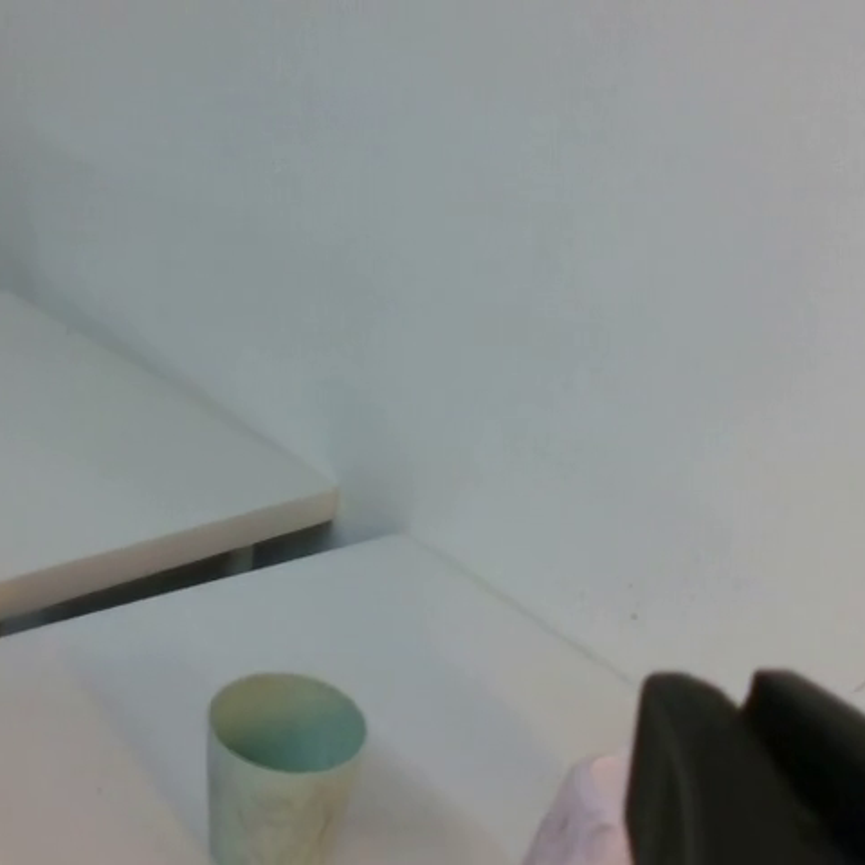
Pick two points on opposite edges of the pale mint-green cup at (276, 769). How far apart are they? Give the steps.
True size ≈ 7.1 cm
Edges: (208, 769), (355, 769)
Size in pixels = 355 − 208 = 147 px
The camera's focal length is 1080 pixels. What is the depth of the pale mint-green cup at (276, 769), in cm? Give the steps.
Distance from the camera = focal length × true size / size in pixels = 1080 × 7.1 / 147 = 52.2 cm
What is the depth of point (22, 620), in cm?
77.6
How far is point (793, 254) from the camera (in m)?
0.617
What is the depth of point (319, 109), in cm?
87.6
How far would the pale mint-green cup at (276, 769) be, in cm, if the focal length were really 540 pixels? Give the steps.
Distance from the camera = focal length × true size / size in pixels = 540 × 7.1 / 147 = 26.1 cm
